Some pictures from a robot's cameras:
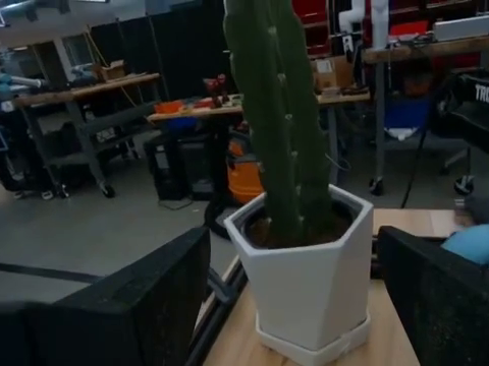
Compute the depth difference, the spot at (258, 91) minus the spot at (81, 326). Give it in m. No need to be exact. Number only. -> 0.2
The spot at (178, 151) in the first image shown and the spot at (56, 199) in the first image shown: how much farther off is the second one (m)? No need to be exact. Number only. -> 0.7
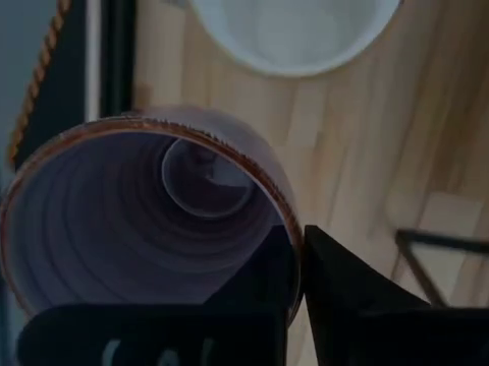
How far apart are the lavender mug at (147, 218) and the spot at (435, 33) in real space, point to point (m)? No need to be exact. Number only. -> 0.2
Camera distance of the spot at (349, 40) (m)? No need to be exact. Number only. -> 0.2
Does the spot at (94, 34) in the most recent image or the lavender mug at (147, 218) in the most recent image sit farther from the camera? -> spot at (94, 34) in the most recent image
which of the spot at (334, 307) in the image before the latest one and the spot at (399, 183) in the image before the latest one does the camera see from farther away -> spot at (399, 183) in the image before the latest one
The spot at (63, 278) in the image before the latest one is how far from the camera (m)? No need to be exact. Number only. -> 2.1
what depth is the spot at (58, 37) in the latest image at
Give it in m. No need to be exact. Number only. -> 0.3
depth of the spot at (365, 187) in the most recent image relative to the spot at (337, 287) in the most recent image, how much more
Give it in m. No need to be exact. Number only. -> 0.2
